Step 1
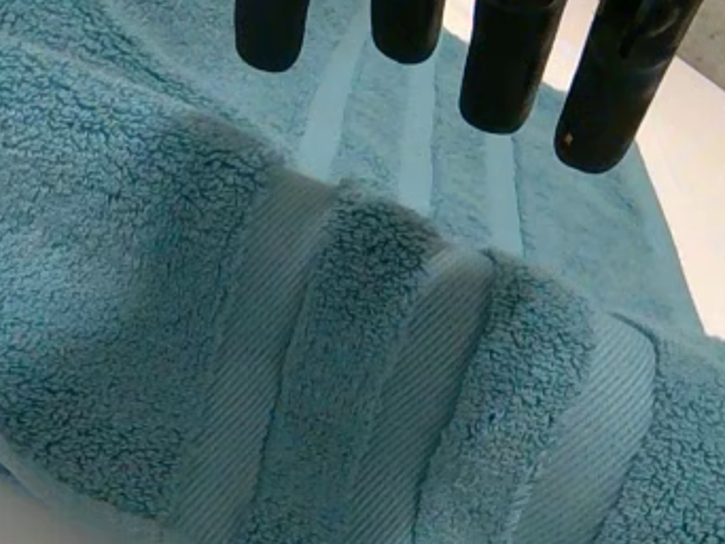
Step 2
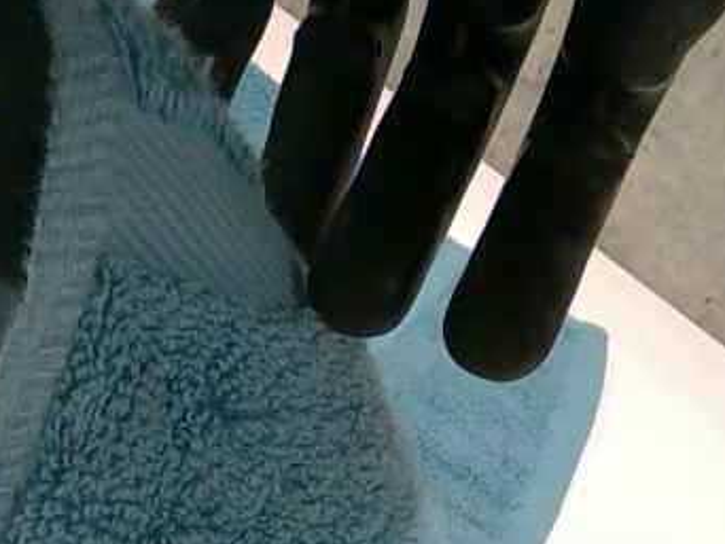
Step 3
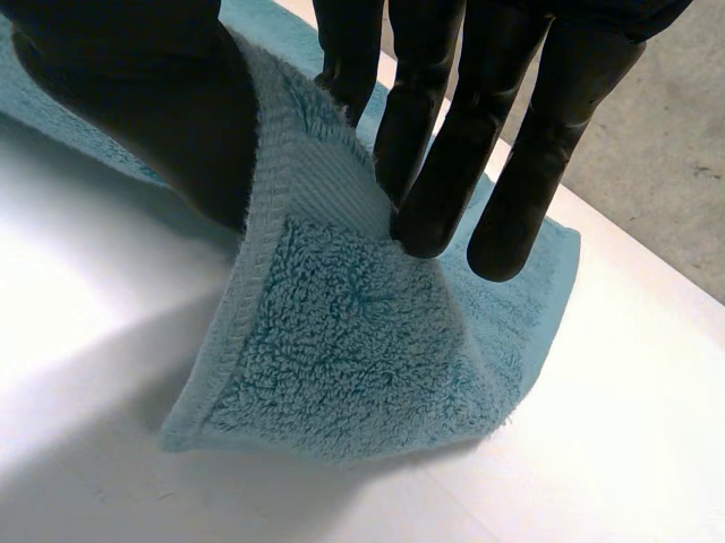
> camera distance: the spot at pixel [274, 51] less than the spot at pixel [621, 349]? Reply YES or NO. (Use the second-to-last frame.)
NO
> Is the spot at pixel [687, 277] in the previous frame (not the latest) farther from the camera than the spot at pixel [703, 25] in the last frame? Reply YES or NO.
YES
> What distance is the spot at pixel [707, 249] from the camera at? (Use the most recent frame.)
549 mm
